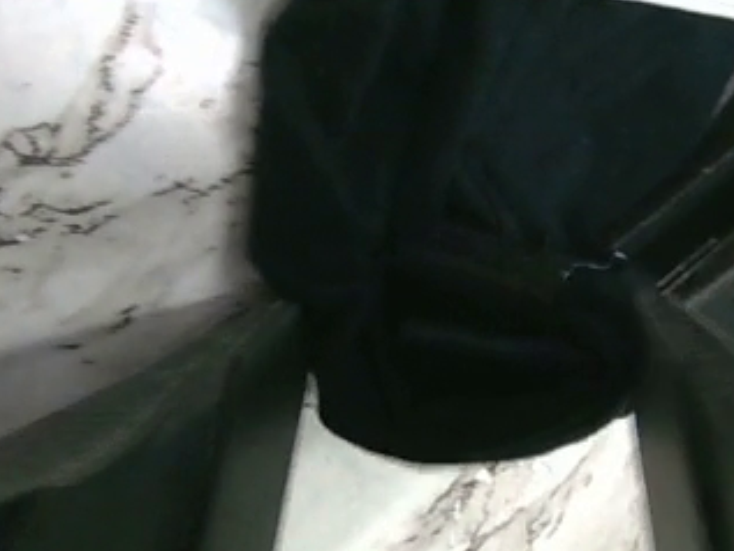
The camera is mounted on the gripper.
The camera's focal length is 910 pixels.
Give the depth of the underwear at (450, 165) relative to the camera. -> 15.1 centimeters.
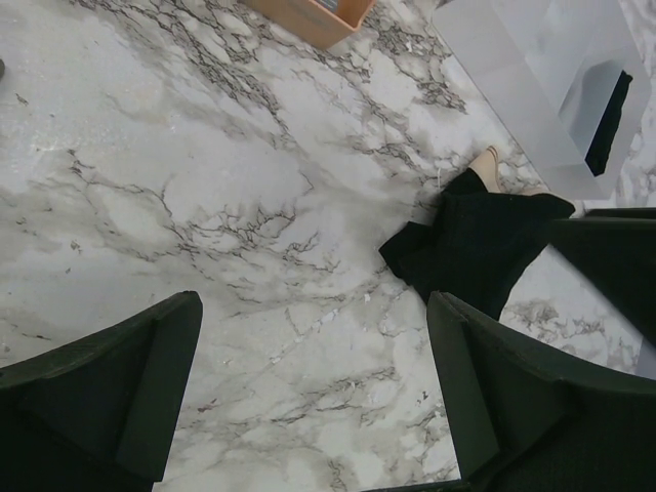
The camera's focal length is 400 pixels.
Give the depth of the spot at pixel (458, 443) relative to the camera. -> 11.4 centimeters.
